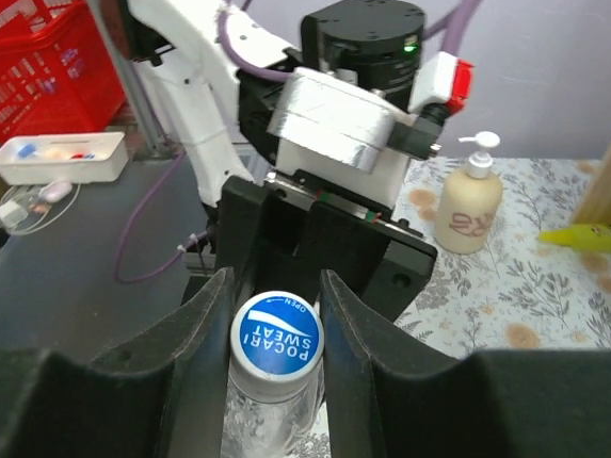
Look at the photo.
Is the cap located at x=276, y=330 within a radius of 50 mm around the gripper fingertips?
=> Yep
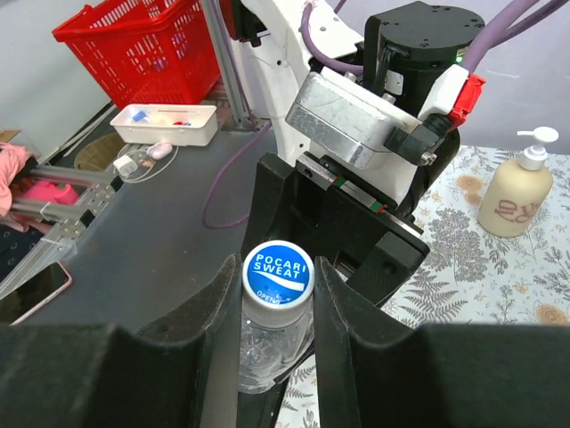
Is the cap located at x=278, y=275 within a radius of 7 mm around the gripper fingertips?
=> Nope
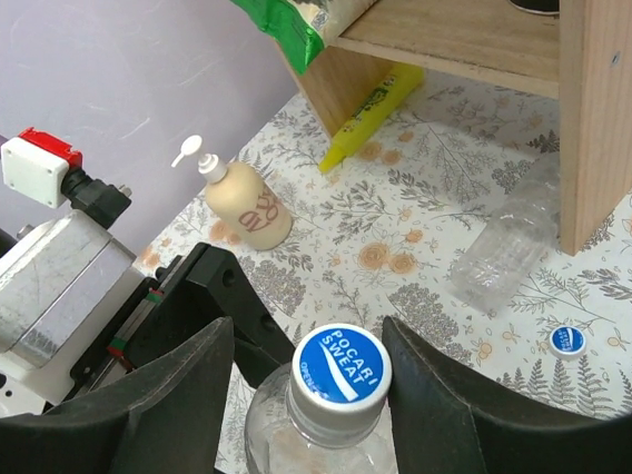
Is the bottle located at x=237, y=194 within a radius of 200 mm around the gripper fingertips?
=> Nope
